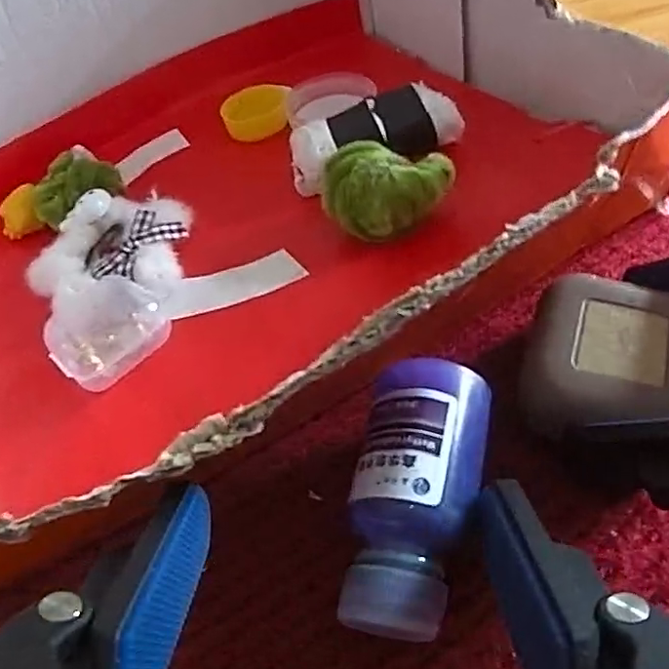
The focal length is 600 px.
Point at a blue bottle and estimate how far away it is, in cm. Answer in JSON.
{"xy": [413, 474], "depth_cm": 11.3}
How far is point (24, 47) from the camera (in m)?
0.224
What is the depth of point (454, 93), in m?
0.249
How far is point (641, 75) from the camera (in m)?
0.172
